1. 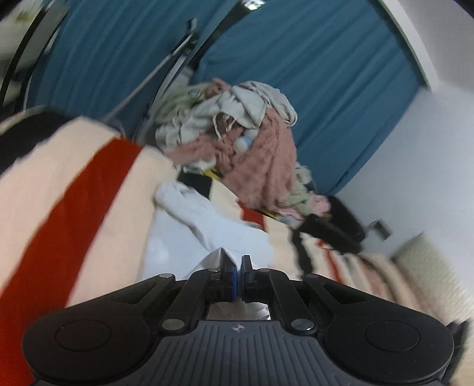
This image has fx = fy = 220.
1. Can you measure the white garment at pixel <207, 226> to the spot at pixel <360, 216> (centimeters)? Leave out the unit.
173.4
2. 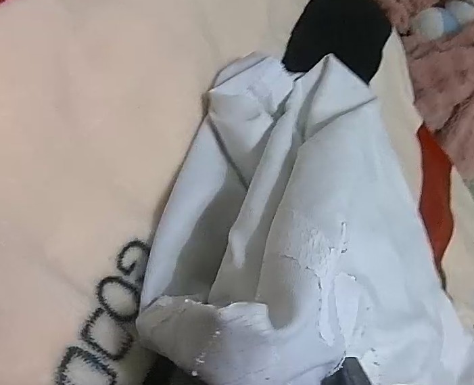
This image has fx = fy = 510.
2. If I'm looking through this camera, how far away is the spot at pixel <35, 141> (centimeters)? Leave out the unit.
15.6
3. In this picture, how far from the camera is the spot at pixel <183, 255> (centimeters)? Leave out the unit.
16.8
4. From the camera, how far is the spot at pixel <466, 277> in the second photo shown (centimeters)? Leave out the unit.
56.3
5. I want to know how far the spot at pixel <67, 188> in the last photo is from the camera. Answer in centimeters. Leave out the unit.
15.9
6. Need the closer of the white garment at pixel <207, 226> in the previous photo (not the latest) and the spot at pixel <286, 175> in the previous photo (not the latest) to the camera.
white garment at pixel <207, 226> in the previous photo (not the latest)
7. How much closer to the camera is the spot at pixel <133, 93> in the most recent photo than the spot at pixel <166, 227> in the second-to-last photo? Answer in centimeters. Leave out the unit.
17.6
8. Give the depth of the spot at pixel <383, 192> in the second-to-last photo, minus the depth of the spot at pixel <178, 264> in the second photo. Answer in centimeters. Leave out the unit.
144.1
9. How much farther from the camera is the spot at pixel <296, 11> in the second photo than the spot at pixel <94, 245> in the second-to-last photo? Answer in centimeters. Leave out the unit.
12.0
